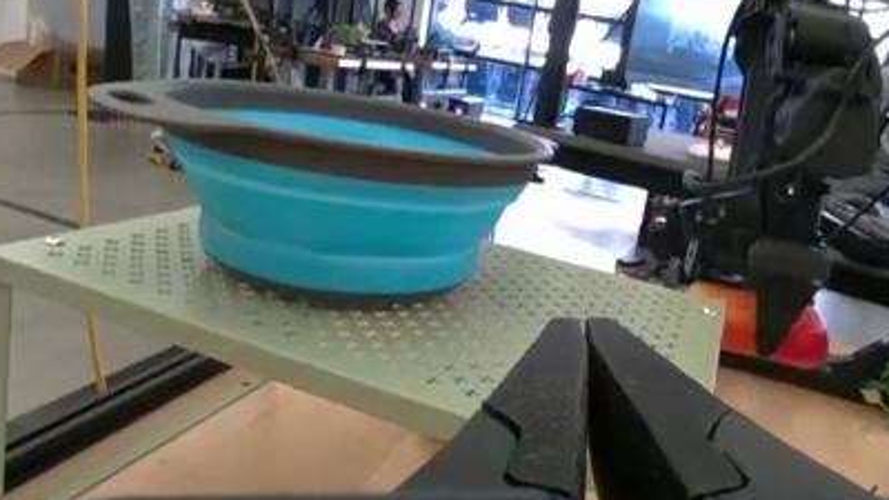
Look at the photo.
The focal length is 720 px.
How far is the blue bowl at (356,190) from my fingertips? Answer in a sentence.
The gap between the jaw tips and the blue bowl at (356,190) is about 19 cm.

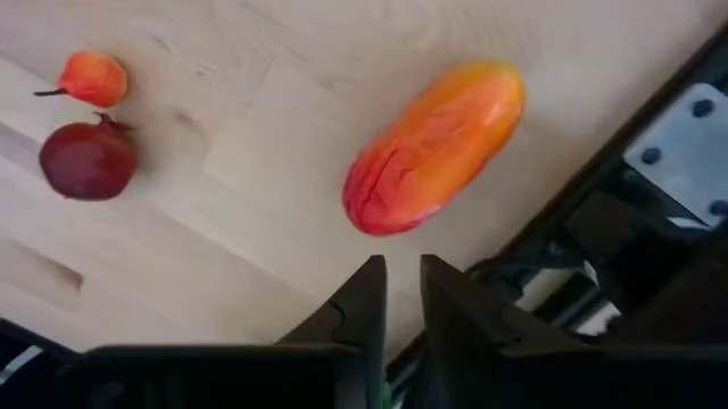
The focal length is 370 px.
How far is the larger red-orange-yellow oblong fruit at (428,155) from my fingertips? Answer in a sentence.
The gap between the jaw tips and the larger red-orange-yellow oblong fruit at (428,155) is about 9 cm.

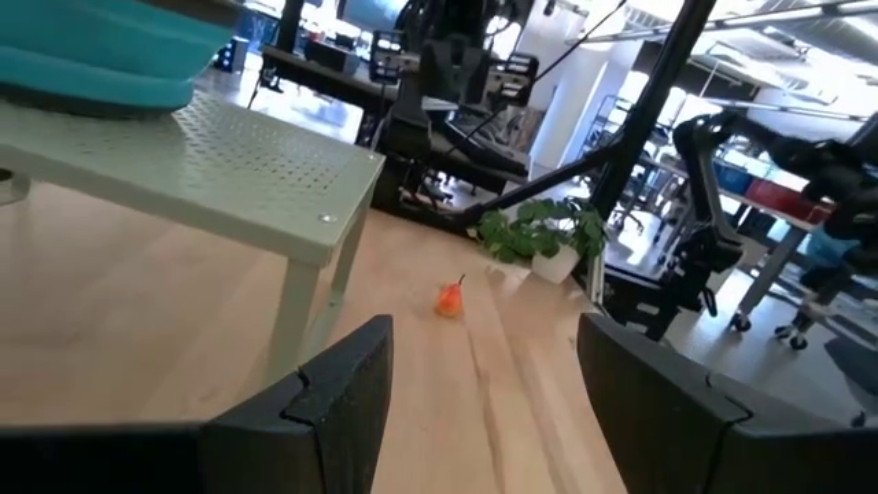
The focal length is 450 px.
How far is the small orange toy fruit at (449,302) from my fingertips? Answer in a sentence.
The gap between the jaw tips and the small orange toy fruit at (449,302) is about 39 cm.

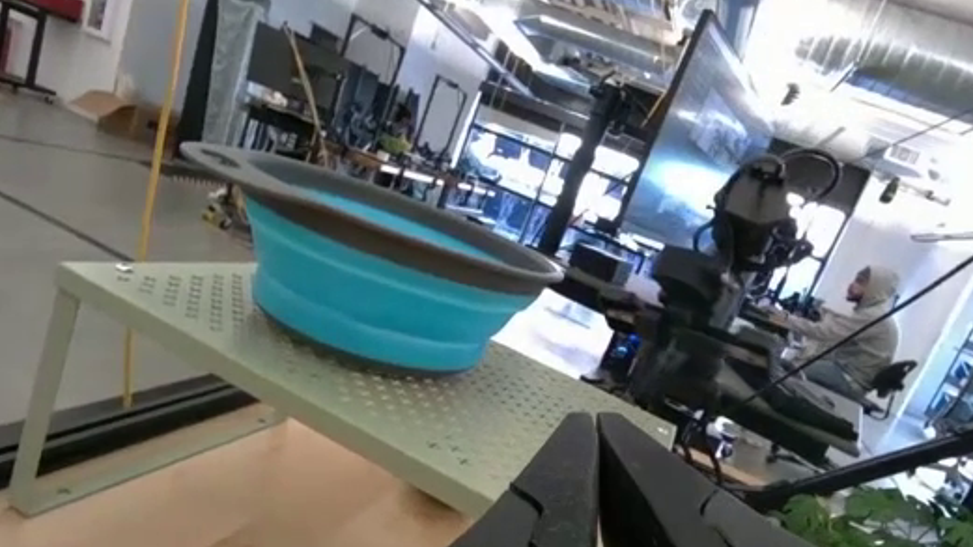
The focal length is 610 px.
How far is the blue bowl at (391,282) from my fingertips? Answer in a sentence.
The gap between the jaw tips and the blue bowl at (391,282) is about 20 cm.

